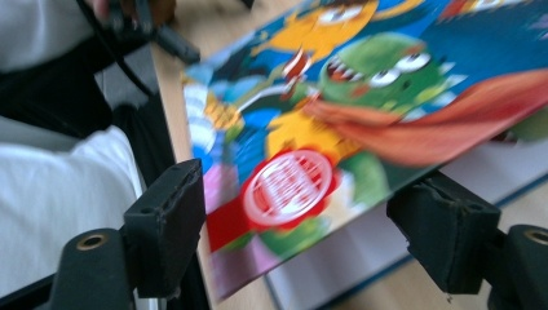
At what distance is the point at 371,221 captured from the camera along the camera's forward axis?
0.14 meters

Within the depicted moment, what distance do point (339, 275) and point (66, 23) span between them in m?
0.44

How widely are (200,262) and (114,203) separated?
0.14 m

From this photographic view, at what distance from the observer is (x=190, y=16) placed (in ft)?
1.04

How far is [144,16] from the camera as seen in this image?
245mm

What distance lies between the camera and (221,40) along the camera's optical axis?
272 mm

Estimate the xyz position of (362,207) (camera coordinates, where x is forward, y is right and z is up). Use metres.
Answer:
(0.082, 0.026, -0.015)

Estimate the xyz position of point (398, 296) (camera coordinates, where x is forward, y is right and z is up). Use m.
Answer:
(0.122, 0.055, -0.062)

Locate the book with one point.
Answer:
[362, 123]

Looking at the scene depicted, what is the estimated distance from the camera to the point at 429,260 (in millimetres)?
77

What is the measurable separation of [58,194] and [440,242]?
284 mm

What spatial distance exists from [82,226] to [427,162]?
25.7cm

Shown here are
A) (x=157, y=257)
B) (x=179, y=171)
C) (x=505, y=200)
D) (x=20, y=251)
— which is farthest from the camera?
(x=20, y=251)

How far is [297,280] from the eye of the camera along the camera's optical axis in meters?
0.14

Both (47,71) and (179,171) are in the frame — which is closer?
(179,171)

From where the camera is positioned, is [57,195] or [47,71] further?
[47,71]

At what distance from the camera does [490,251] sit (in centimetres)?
6.4

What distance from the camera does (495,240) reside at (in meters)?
0.07
